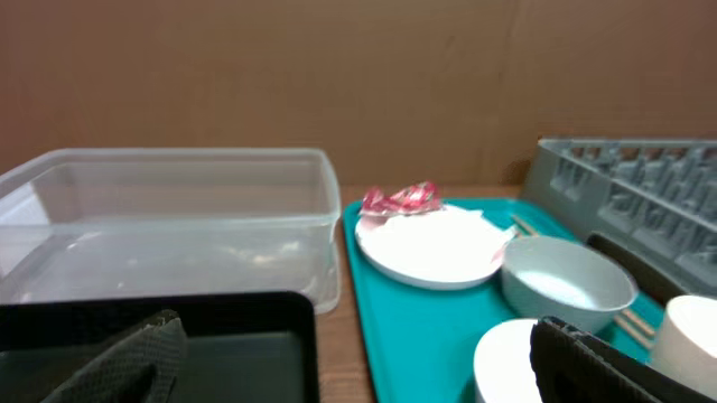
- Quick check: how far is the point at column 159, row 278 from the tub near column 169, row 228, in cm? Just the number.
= 6.7
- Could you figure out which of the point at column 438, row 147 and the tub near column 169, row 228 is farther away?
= point at column 438, row 147
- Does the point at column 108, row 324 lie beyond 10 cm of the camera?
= Yes.
